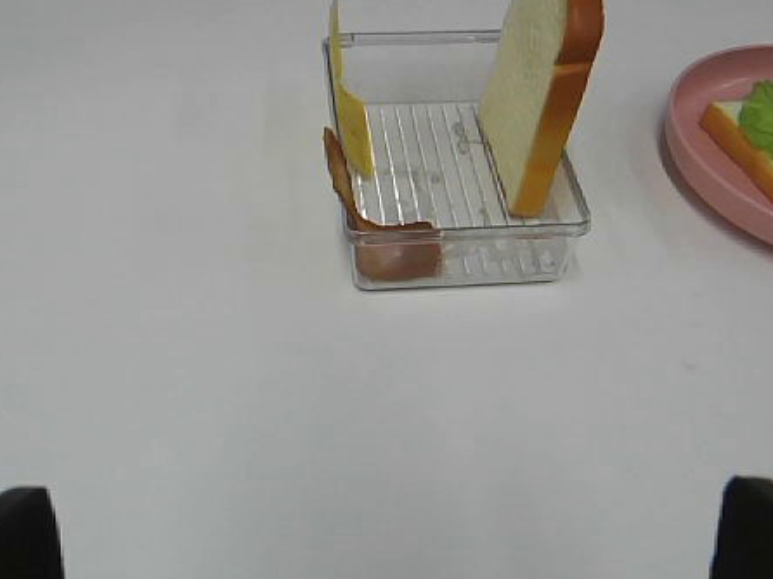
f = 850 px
### Determine the left-right offset of the bread slice at (553, 25) from the fingertips. (in cm) Answer in JSON. Count left as positive.
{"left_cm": -9.4}

### To point my fingers straight at the bread slice at (553, 25), up or down in my image? Answer in JSON.
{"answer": "up"}

### Going 55 centimetres along the direction the fingers point: short of the bread slice at (553, 25) still? Answer in JSON.
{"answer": false}

